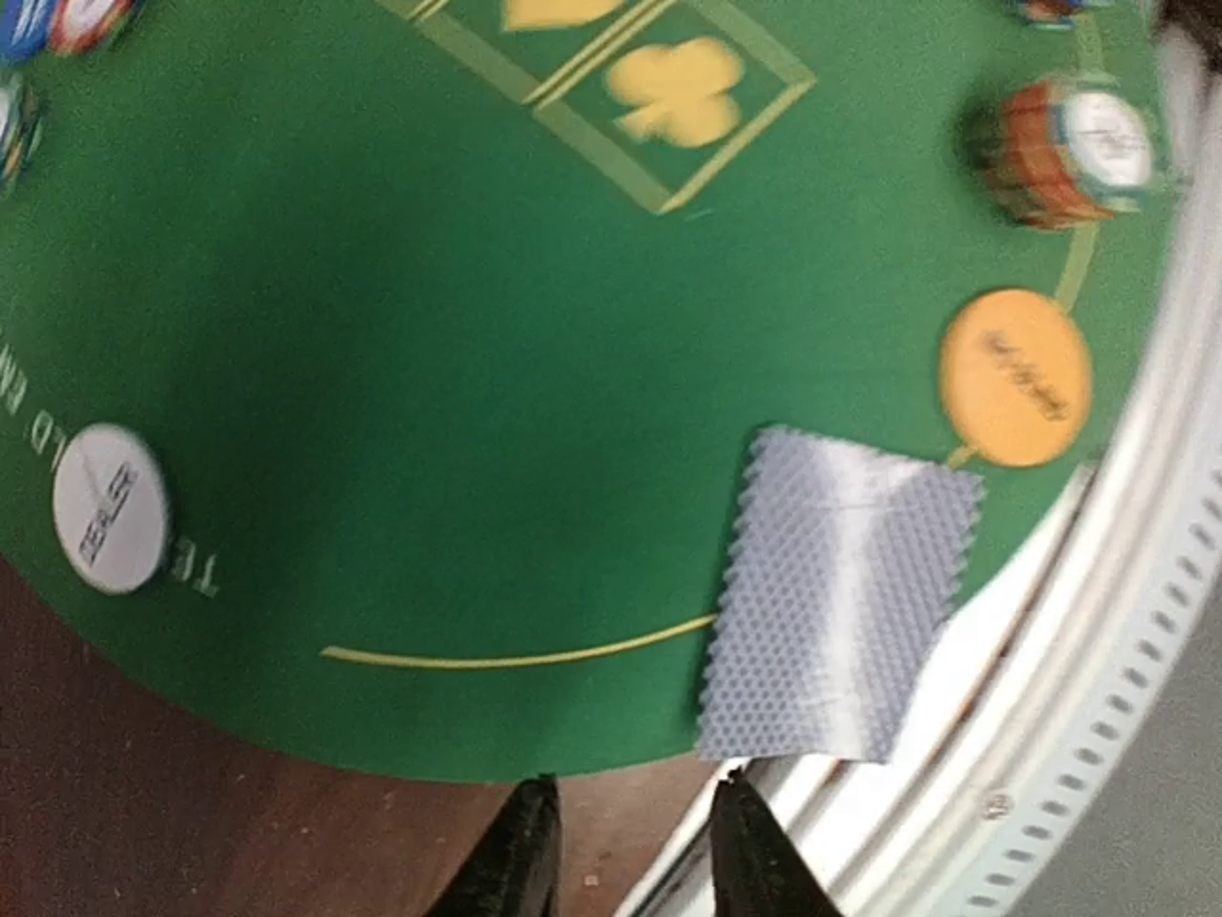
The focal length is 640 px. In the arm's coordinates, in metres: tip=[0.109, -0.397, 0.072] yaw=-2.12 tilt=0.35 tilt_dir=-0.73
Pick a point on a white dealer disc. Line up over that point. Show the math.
White dealer disc: at (107, 501)
Going straight down, the gripper lands at: (621, 663)
Offset right in the picture ≈ -0.147 m
Offset up in the picture ≈ 0.043 m
Picture right, in the arm's axes = (cos(yaw), sin(yaw)) = (cos(-2.12), sin(-2.12)) = (-0.522, -0.853)
Picture up, in the arm's axes = (-sin(yaw), cos(yaw)) = (0.853, -0.522)
Move = offset right × picture right + offset up × picture up = -0.147 × (-0.522, -0.853) + 0.043 × (0.853, -0.522) = (0.113, 0.103) m
Target = tip + move = (0.109, -0.397) + (0.113, 0.103) = (0.222, -0.294) m
Distance to move = √(0.113² + 0.103²) = 0.153 m
Lined up before moving (within 0.02 m)? 0.153 ≥ 0.02, so no
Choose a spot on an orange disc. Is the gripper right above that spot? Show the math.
Orange disc: at (1016, 358)
Going straight down, the gripper lands at: (621, 663)
Offset right in the picture ≈ 0.107 m
Offset up in the picture ≈ 0.077 m
Picture right, in the arm's axes = (cos(yaw), sin(yaw)) = (cos(-2.12), sin(-2.12)) = (-0.522, -0.853)
Picture up, in the arm's axes = (-sin(yaw), cos(yaw)) = (0.853, -0.522)
Move = offset right × picture right + offset up × picture up = 0.107 × (-0.522, -0.853) + 0.077 × (0.853, -0.522) = (0.010, -0.131) m
Target = tip + move = (0.109, -0.397) + (0.010, -0.131) = (0.119, -0.528) m
Distance to move = √(0.010² + (-0.131)²) = 0.131 m
Lined up (within 0.02 m)? 0.131 ≥ 0.02, so no
